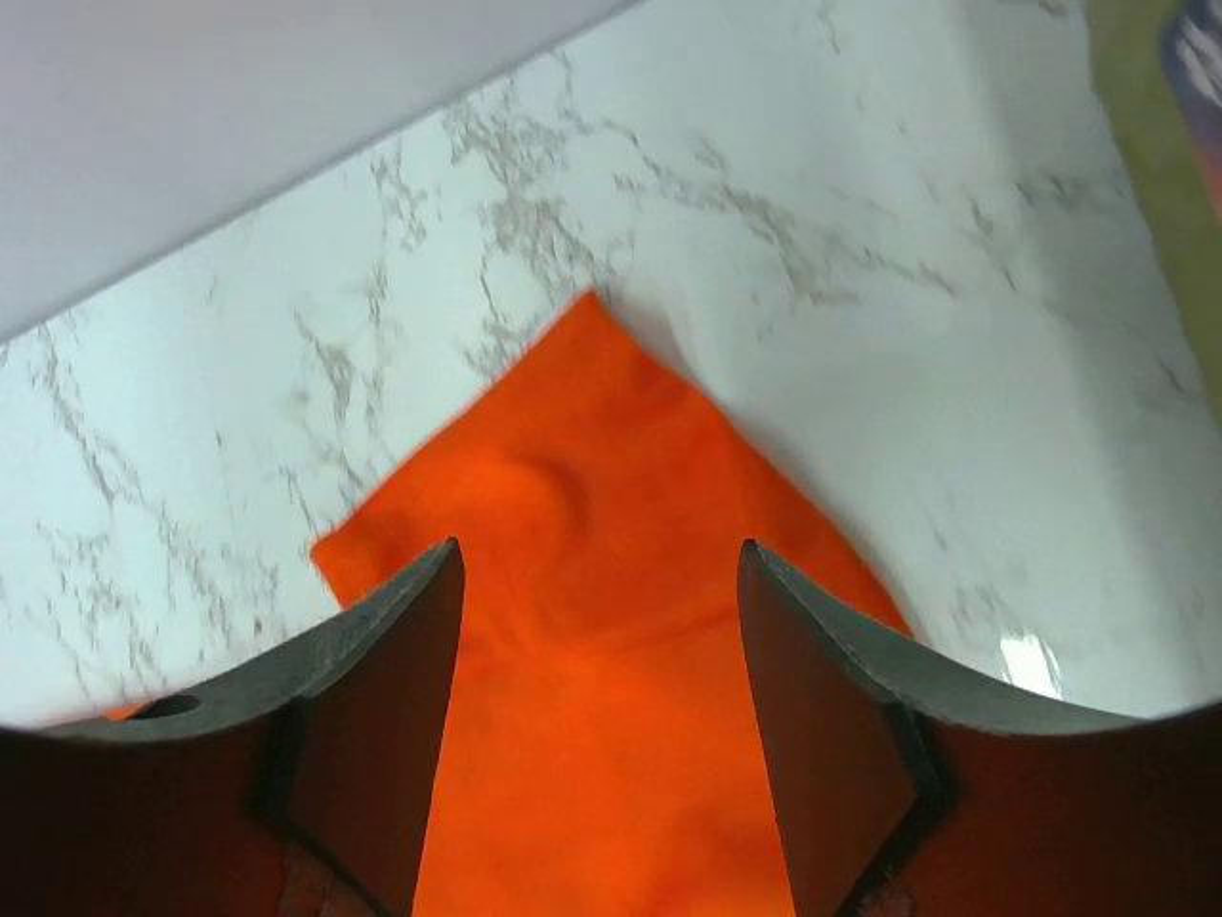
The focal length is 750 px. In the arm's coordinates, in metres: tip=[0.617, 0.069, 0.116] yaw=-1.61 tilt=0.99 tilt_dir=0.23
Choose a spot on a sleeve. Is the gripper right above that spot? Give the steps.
Sleeve: pixel (596, 562)
Going straight down, the gripper lands at: (708, 547)
Error right in the picture ≈ -0.039 m
Error up in the picture ≈ -0.006 m
Picture right, in the arm's axes = (cos(yaw), sin(yaw)) = (cos(-1.61), sin(-1.61)) = (-0.039, -0.999)
Picture up, in the arm's axes = (-sin(yaw), cos(yaw)) = (0.999, -0.039)
Move = error right × picture right + error up × picture up = -0.039 × (-0.039, -0.999) + (-0.006) × (0.999, -0.039) = (-0.004, 0.039) m
Target = tip + move = (0.617, 0.069) + (-0.004, 0.039) = (0.613, 0.108) m
Length of the move = √((-0.004)² + 0.039²) = 0.039 m
Lined up (within 0.02 m)? 0.039 ≥ 0.02, so no
